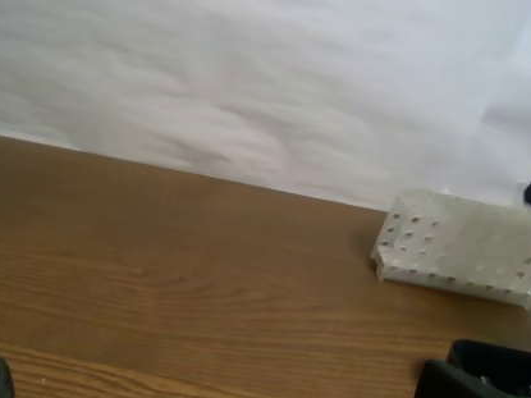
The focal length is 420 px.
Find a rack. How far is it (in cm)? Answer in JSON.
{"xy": [470, 247], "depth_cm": 45.1}
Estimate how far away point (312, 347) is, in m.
0.363
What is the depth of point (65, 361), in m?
0.310
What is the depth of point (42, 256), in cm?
41.3
